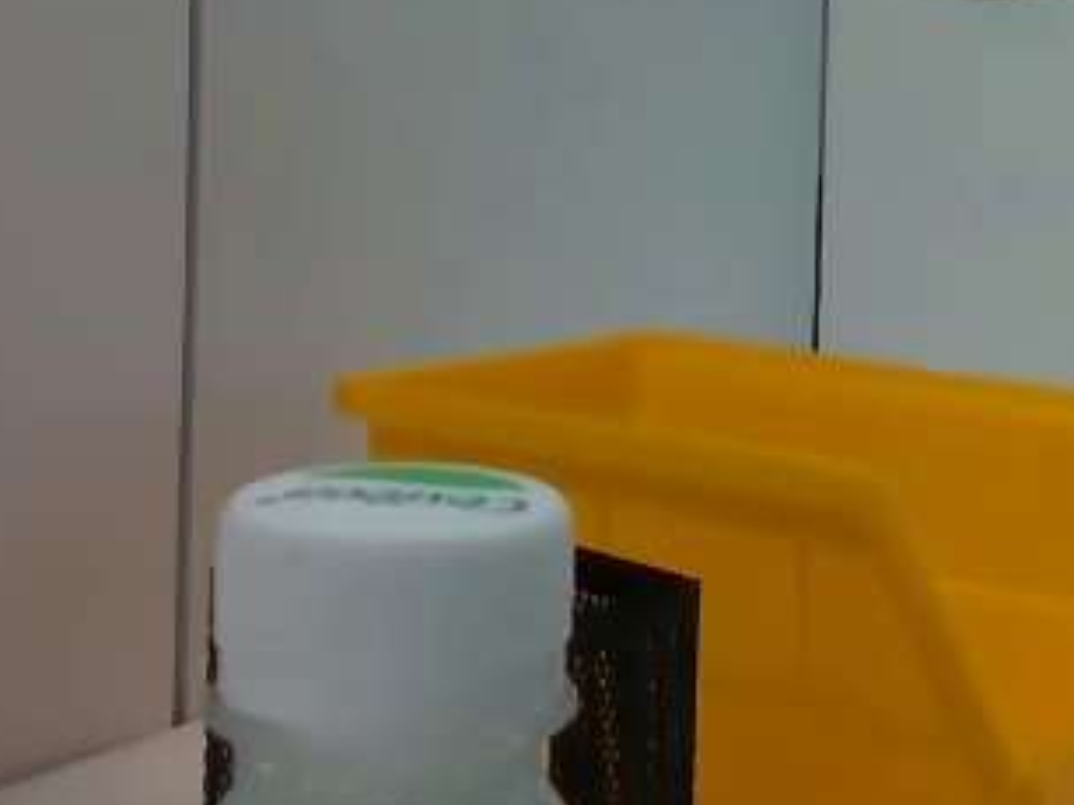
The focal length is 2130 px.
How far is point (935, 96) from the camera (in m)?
0.98
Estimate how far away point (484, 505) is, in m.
0.19
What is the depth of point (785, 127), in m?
0.98
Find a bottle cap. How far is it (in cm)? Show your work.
Position in the image: (390, 596)
Edge pixels: (215, 605), (571, 605)
Apparent size = 571 - 215 = 356 px
Real size ≈ 3.1 cm
Depth = focal length * real size / apparent size = 2130 * 3.1 / 356 = 18.5 cm
